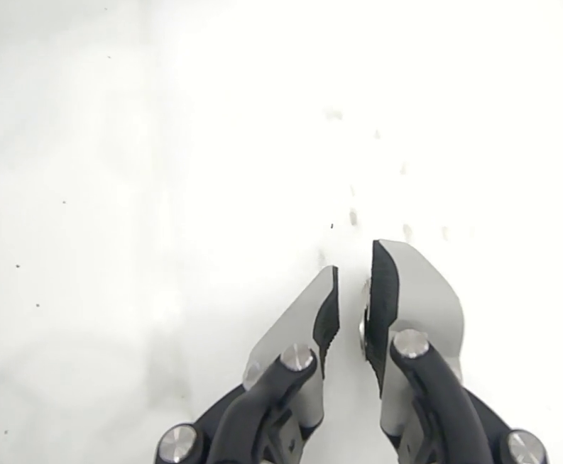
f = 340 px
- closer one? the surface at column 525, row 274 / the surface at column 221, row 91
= surface at column 525, row 274
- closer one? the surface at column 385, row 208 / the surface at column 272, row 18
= surface at column 385, row 208
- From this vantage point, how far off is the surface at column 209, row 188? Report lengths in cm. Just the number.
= 15.5
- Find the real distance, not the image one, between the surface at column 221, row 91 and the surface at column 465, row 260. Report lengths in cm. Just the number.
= 13.4
